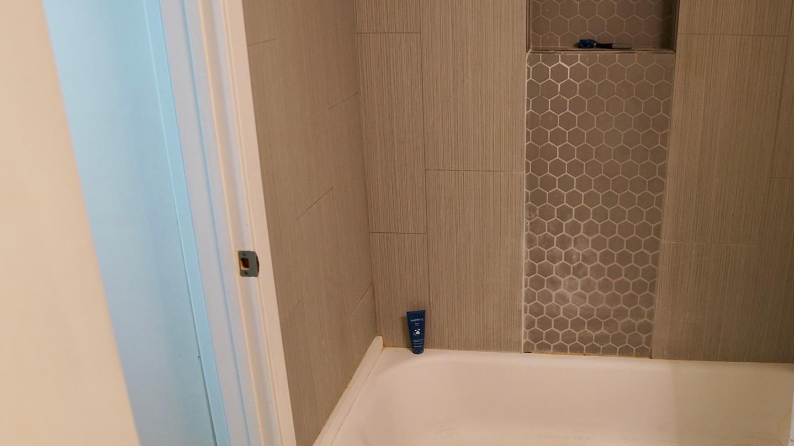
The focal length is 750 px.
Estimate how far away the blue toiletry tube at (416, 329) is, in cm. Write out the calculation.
Opposite edges: (416, 310), (416, 354)
Real span ≈ 15.0 cm
Span in pixels = 354 - 310 = 44 px
Depth = focal length · real span / span in pixels = 750 · 15.0 / 44 = 255.7 cm
